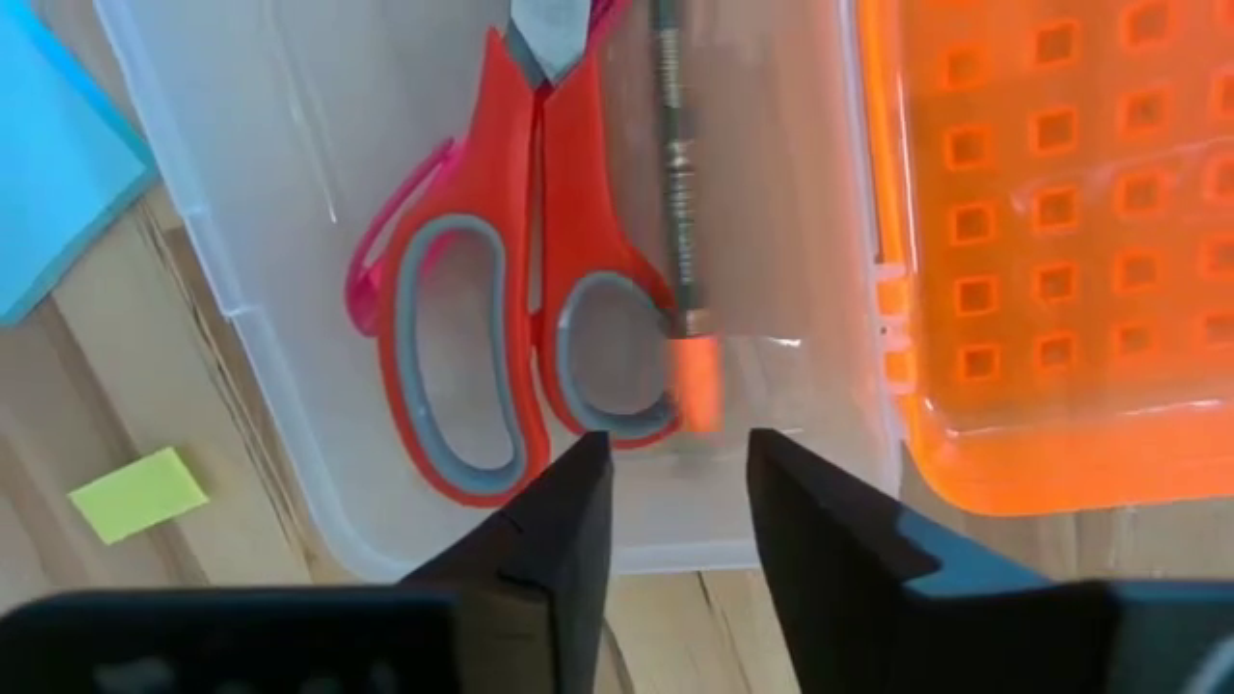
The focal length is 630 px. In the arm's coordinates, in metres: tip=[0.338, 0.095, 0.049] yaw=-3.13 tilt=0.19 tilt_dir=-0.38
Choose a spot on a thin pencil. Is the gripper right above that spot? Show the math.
Thin pencil: pixel (671, 174)
Going straight down, the gripper lands at: (697, 402)
Gap right in the picture ≈ -0.008 m
Gap up in the picture ≈ 0.047 m
Picture right, in the arm's axes = (cos(yaw), sin(yaw)) = (cos(-3.13), sin(-3.13)) = (-1.000, -0.012)
Picture up, in the arm's axes = (-sin(yaw), cos(yaw)) = (0.012, -1.000)
Move = gap right × picture right + gap up × picture up = -0.008 × (-1.000, -0.012) + 0.047 × (0.012, -1.000) = (0.009, -0.047) m
Target = tip + move = (0.338, 0.095) + (0.009, -0.047) = (0.347, 0.048) m
Length of the move = √(0.009² + (-0.047)²) = 0.048 m
Lined up (within 0.02 m)? 0.048 ≥ 0.02, so no
